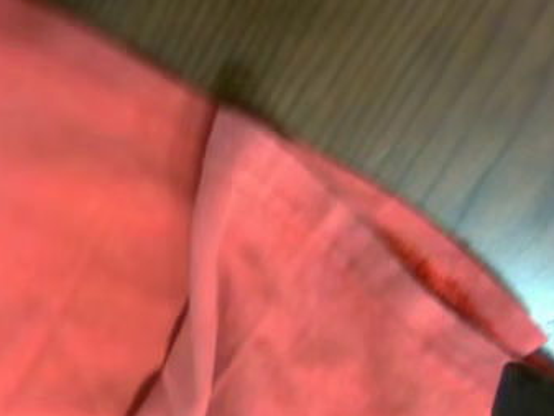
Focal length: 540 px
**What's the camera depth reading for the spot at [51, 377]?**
~21.6cm.

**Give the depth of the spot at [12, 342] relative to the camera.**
~21.4cm.

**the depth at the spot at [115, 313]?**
~20.6cm.

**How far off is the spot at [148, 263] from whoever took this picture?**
~20.0cm.

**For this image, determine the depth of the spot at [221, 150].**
~18.4cm.

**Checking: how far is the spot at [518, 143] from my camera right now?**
~17.9cm.

